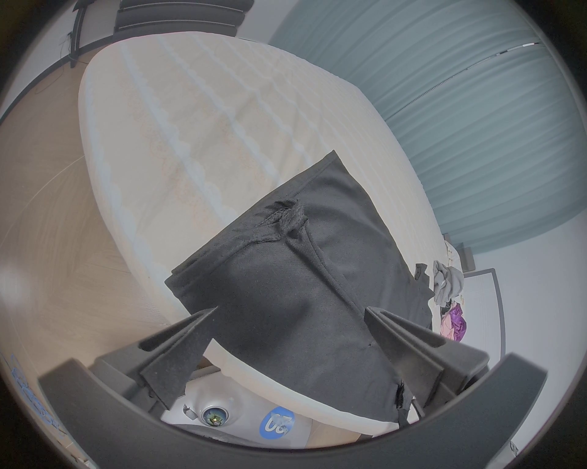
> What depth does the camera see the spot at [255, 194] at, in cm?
That's 15.9 centimeters.
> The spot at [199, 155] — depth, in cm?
About 13.3 centimeters.
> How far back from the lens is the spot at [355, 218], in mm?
It's roughly 240 millimeters from the lens.
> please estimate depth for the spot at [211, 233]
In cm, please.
It's about 12.6 centimeters away.
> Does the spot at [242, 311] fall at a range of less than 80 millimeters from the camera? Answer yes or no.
No
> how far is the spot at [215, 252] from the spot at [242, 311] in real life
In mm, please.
About 52 millimeters, straight-line.
